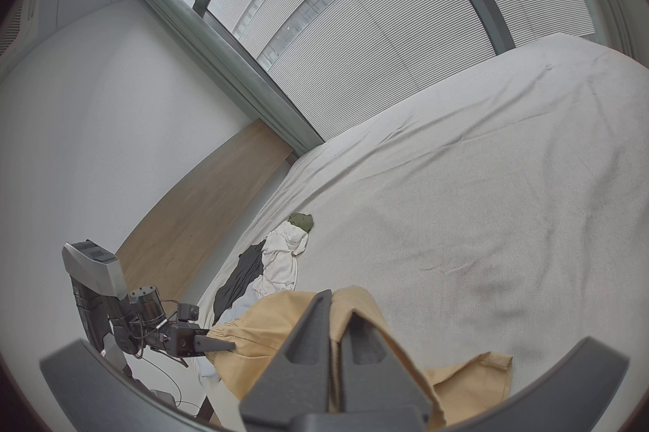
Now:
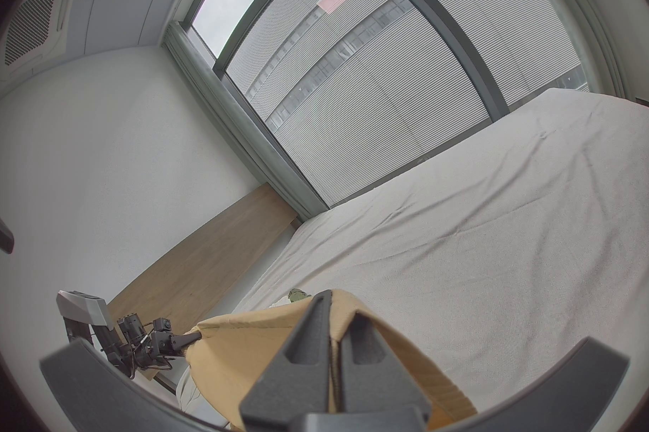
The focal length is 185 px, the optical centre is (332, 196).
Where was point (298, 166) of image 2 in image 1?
[291, 99]
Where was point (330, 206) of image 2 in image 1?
[325, 139]
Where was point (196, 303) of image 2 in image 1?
[197, 244]
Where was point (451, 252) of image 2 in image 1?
[456, 157]
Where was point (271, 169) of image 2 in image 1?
[263, 104]
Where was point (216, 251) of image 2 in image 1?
[213, 190]
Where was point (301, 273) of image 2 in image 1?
[300, 199]
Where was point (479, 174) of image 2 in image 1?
[483, 94]
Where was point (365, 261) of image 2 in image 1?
[365, 177]
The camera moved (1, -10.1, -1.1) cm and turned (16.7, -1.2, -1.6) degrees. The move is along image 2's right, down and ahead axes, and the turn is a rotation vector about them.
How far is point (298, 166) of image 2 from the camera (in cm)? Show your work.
In image 1: (291, 99)
Lens distortion: too large to triangulate
Depth ≈ 148.5 cm
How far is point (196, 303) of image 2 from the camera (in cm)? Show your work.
In image 1: (197, 244)
Lens distortion: too large to triangulate
Depth ≈ 75.6 cm
